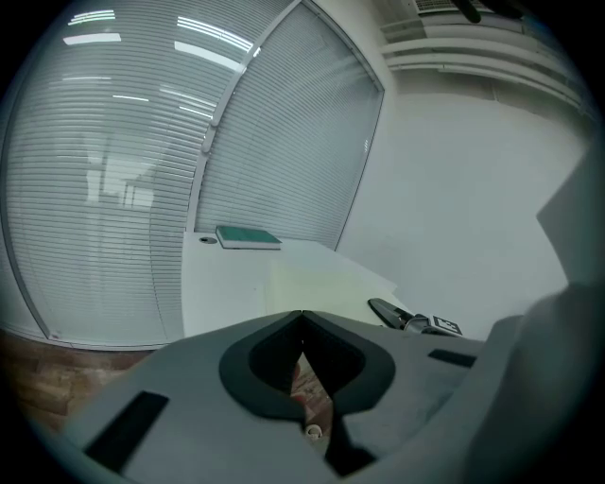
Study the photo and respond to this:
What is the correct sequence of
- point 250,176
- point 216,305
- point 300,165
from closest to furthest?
point 216,305
point 250,176
point 300,165

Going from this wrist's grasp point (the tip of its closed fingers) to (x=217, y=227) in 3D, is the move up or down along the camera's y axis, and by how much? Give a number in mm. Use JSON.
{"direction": "up", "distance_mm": 116}

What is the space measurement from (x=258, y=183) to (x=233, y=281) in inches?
19.52

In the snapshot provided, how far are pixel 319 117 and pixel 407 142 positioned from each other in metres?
0.763

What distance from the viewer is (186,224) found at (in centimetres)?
49.7

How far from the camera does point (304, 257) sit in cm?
64.1

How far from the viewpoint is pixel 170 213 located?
0.447 m

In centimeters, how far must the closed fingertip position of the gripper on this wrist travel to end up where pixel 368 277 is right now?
62.8

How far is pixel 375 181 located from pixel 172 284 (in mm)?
1508

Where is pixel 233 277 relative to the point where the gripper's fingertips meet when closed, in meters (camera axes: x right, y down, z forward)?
(-0.187, 0.040, 0.231)

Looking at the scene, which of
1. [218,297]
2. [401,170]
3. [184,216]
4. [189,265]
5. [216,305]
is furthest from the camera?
[401,170]

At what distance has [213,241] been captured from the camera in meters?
0.500

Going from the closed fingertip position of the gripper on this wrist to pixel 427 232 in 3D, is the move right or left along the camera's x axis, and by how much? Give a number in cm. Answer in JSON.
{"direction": "right", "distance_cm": 88.0}

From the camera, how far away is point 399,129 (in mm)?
875

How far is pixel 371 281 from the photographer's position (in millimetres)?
602

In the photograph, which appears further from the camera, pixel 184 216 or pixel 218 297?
pixel 184 216

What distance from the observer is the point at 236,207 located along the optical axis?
628mm

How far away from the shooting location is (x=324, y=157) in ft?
2.678

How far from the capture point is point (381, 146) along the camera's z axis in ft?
3.256

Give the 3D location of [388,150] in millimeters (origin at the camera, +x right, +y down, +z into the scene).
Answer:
(712, -749, 955)

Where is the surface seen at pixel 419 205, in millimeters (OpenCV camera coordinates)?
(846, -260, 851)

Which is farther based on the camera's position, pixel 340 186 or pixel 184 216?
pixel 340 186

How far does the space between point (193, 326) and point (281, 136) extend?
788 mm

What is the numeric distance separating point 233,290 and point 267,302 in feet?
0.263

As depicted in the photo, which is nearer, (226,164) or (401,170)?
(226,164)

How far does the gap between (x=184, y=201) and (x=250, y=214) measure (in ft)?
1.004

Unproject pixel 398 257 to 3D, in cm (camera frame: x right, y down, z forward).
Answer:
(72.1, 12.3, 95.3)
